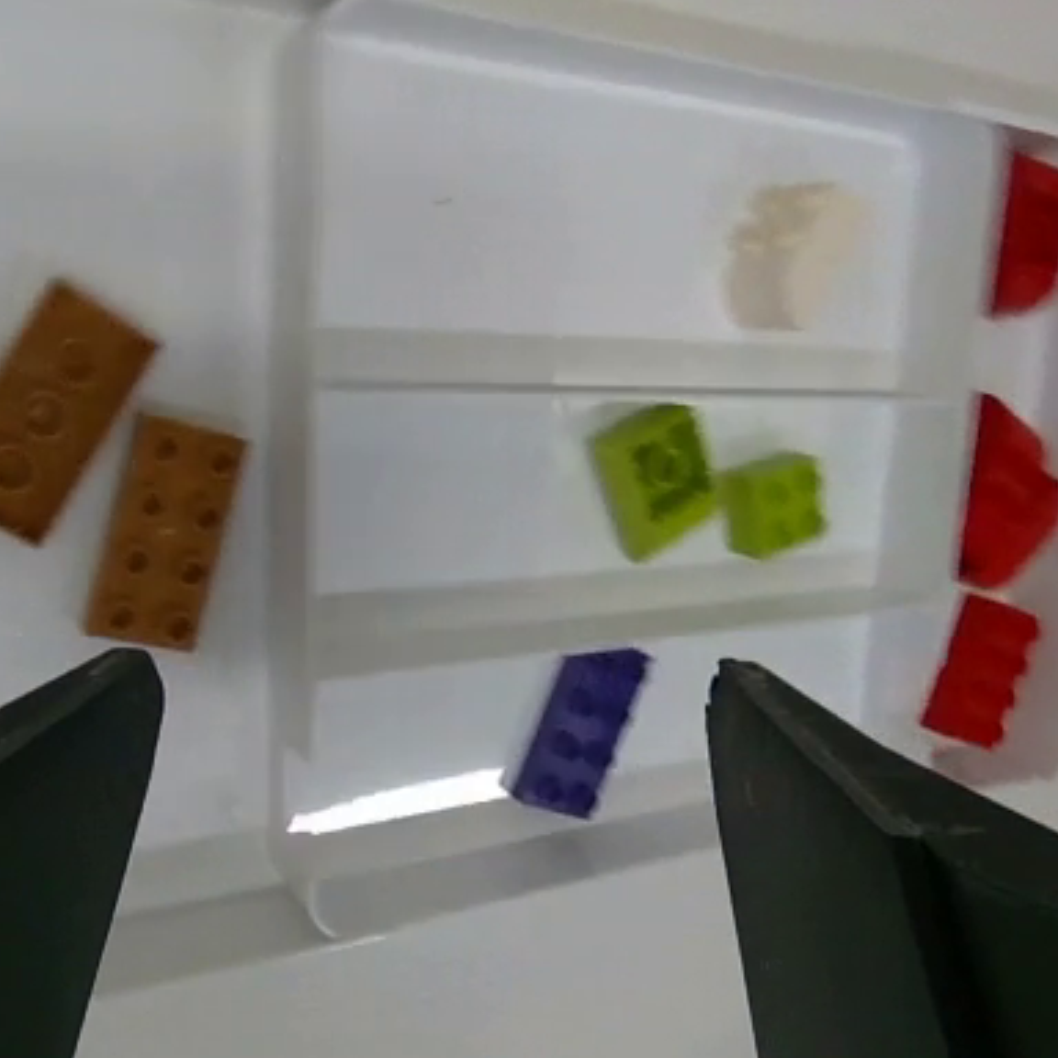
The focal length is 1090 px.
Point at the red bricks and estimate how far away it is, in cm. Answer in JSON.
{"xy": [1009, 489], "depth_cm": 42.3}
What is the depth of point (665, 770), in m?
0.414
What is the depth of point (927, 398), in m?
0.417
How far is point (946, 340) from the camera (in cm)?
41.3
